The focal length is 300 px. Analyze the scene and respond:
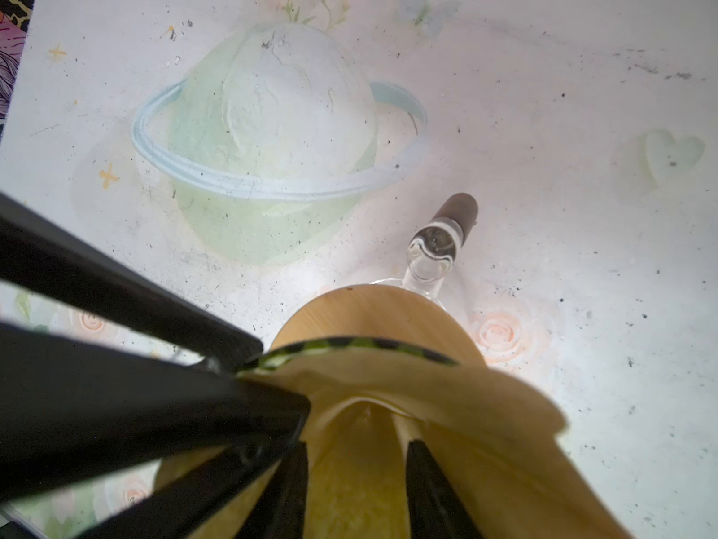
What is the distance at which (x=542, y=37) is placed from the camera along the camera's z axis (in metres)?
0.224

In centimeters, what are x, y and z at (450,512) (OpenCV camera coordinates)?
(2.0, 4.9, 6.3)

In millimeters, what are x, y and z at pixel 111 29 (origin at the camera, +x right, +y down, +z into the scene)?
(-240, -217, 303)

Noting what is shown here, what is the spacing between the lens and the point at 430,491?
0.069m

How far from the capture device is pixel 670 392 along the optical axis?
201 millimetres

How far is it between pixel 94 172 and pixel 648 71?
1.539 ft

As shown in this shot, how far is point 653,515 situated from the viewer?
0.658ft

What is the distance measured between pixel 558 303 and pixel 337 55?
24.9 centimetres

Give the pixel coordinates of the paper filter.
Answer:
(447, 396)

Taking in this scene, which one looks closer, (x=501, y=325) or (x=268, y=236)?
(x=501, y=325)

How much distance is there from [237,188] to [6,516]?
44.4 cm

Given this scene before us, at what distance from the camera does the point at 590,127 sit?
8.49 inches

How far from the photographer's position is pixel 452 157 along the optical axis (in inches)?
9.22

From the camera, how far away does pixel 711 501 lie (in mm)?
194

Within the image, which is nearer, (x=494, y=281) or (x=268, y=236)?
(x=494, y=281)

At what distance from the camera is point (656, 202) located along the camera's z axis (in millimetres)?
206

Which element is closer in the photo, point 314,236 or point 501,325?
point 501,325

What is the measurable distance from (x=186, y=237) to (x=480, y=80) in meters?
0.276
